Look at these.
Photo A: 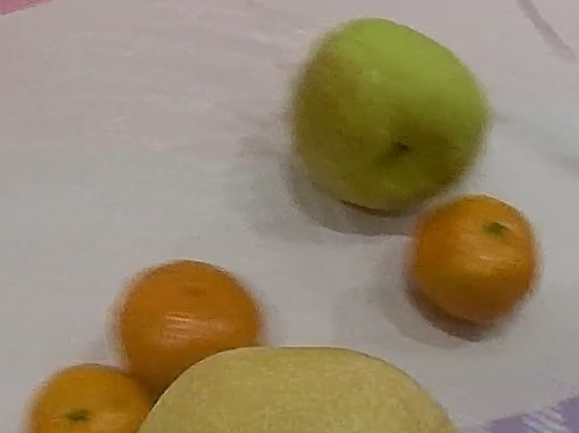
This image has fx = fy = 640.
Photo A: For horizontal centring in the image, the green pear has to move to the left.
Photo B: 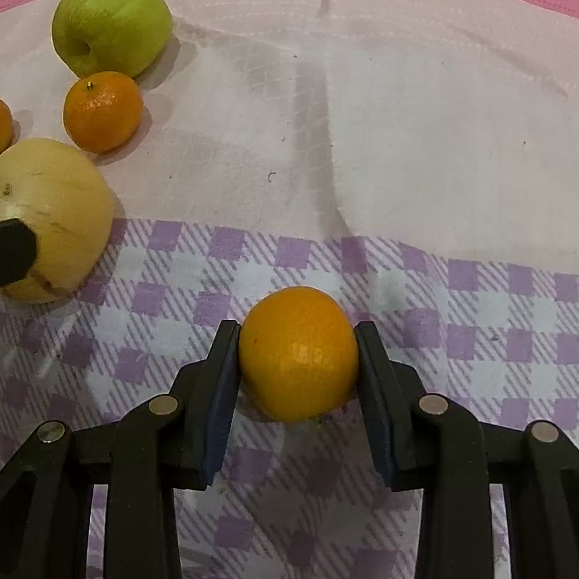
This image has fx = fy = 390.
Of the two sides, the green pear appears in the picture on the left.
